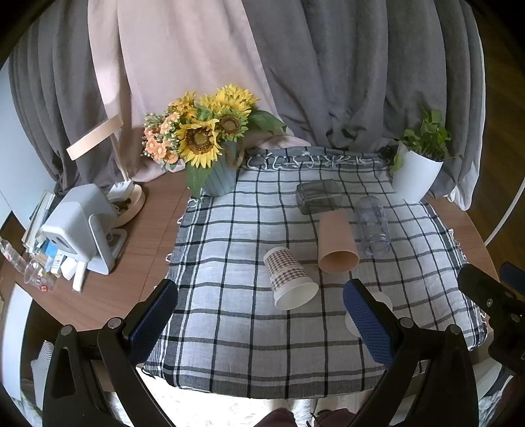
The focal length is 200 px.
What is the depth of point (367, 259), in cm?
36.6
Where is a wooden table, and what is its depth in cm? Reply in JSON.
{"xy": [138, 250], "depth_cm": 43.8}
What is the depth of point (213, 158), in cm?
35.5
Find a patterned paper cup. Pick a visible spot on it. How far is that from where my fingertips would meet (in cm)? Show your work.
Where the fingertips would meet: at (260, 275), depth ~ 13.1 cm
Patterned paper cup: at (289, 278), depth ~ 29.2 cm
Ahead = object depth - fingertip depth = 29.2 - 13.1 = 16.1 cm
Right of the fingertips ~ 4.3 cm
Down from the fingertips ~ 4.7 cm
Total distance = sqrt(ahead**2 + right**2 + down**2) = sqrt(16.1**2 + 4.3**2 + 4.7**2) = 17.3 cm
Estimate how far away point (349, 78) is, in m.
0.414
